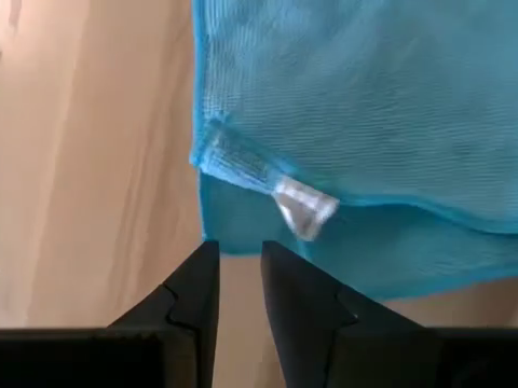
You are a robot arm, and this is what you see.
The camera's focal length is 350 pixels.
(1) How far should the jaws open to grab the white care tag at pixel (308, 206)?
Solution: 2.0 centimetres
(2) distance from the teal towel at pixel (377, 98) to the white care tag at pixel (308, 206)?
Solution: 5.0 centimetres
